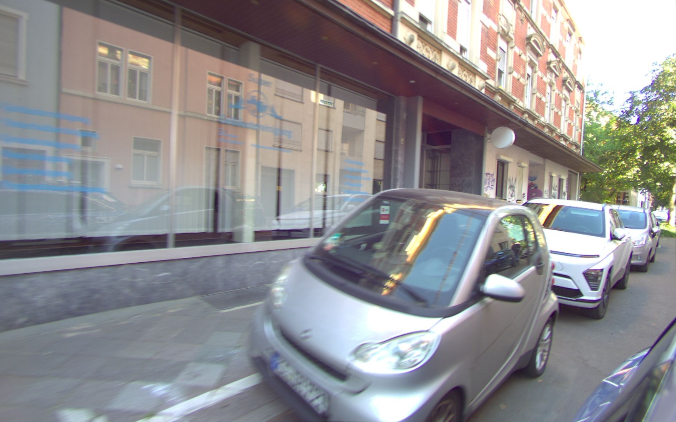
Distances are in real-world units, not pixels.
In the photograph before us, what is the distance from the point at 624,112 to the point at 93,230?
31.3 meters

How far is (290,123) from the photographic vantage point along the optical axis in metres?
5.96

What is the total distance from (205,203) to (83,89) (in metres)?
1.87

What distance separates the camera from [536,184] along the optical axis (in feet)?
52.3

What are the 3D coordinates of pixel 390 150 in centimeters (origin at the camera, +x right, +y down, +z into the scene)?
(120, -115, 737)

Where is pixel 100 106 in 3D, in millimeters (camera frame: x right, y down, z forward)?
(-2638, -1101, 3953)

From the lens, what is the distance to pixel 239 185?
16.8ft

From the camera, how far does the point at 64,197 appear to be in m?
3.78

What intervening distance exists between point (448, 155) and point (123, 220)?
9.35m

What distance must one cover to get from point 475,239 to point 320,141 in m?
3.86

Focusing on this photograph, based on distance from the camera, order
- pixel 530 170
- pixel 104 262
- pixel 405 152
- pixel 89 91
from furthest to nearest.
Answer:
1. pixel 530 170
2. pixel 405 152
3. pixel 89 91
4. pixel 104 262

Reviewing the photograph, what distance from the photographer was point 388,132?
7.43 meters

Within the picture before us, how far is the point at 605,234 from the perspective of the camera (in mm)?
5274

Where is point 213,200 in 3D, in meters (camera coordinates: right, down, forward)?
(-1.73, -0.09, 5.02)

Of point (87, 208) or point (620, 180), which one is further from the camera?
point (620, 180)

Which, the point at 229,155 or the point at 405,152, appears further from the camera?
the point at 405,152

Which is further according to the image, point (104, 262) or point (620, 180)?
point (620, 180)

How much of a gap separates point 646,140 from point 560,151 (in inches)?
538

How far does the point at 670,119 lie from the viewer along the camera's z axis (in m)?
22.2

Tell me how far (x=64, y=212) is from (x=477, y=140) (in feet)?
30.8

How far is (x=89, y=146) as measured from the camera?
3900 millimetres

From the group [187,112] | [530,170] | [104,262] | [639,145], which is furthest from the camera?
[639,145]

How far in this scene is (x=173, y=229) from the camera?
184 inches
